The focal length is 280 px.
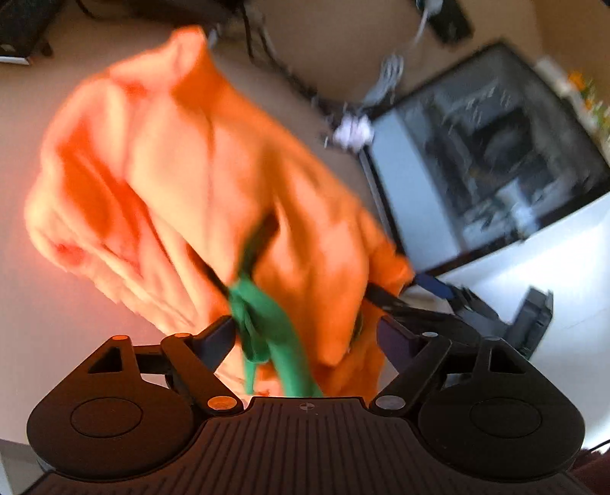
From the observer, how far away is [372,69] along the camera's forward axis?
1.571 feet

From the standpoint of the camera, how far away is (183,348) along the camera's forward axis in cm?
8.4

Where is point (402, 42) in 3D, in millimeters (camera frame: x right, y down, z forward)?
(185, -414, 416)

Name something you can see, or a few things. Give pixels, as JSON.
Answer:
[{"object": "beige table", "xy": [57, 312]}, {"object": "dark glass-sided case", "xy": [488, 145]}, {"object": "orange garment", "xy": [172, 171]}]

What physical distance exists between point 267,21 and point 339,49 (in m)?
0.148

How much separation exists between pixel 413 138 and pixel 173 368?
532 millimetres

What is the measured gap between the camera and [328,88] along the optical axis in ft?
1.686

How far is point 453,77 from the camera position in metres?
0.414

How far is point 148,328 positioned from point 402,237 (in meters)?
0.410

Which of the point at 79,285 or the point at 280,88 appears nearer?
the point at 79,285

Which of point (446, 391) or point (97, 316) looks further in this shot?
point (97, 316)

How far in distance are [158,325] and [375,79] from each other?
0.587 meters

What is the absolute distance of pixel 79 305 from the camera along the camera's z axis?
142 mm

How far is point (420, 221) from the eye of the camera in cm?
44.8

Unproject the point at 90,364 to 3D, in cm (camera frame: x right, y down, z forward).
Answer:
(-6.8, 3.4, 6.5)

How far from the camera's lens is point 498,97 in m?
0.354

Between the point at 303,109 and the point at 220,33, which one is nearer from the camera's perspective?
the point at 220,33

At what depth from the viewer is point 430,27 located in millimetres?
376
